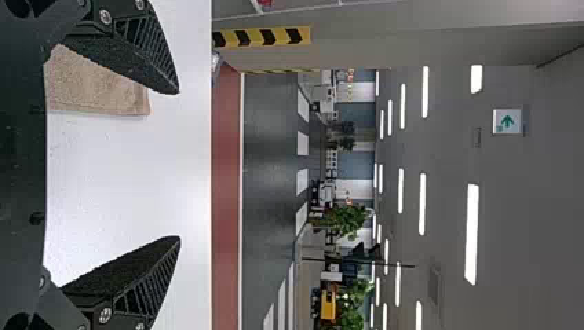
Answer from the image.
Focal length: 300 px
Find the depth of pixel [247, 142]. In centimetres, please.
338.9 centimetres, roughly.
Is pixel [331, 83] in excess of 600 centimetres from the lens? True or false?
True.
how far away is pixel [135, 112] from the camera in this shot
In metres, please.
Depth: 0.352 metres.
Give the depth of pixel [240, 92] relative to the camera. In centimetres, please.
Approximately 312.6 centimetres.
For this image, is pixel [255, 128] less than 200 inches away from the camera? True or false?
True.
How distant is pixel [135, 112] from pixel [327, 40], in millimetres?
Estimated: 1992 millimetres.
